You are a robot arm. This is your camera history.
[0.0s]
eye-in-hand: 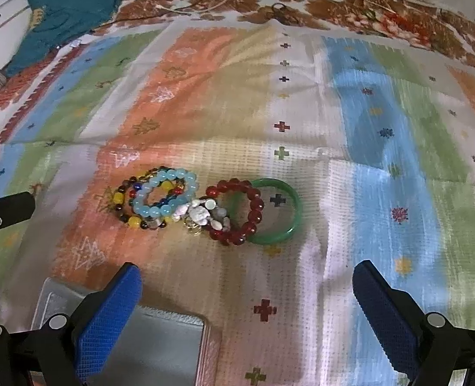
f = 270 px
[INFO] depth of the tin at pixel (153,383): 13 centimetres
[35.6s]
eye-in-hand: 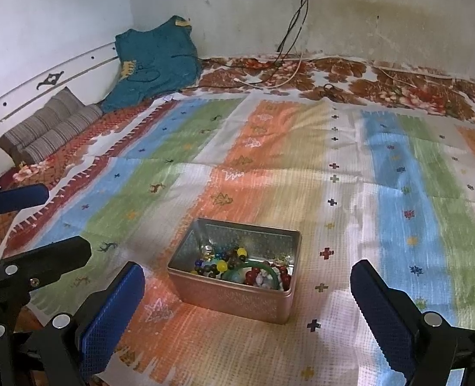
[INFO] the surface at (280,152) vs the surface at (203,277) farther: the surface at (280,152)
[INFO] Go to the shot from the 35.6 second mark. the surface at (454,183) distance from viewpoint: 42 centimetres
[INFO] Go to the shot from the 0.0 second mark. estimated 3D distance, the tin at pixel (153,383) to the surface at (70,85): 55 centimetres
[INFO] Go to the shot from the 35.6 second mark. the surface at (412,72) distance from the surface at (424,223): 80 centimetres
